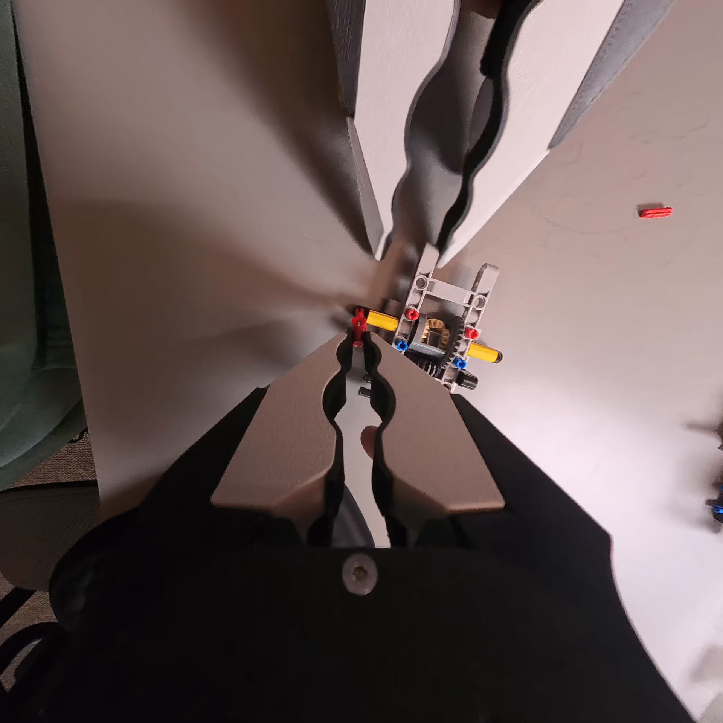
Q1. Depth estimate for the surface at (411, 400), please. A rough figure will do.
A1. 4 in.

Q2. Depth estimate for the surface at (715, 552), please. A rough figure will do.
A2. 9 in.

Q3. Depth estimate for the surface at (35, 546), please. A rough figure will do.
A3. 10 in.

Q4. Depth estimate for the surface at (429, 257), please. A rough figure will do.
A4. 6 in.

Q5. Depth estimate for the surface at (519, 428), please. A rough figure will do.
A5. 8 in.

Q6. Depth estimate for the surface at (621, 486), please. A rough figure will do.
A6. 8 in.

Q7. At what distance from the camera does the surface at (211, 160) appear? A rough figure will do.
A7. 6 in.

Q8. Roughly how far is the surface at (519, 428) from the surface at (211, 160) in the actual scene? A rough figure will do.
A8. 9 in.

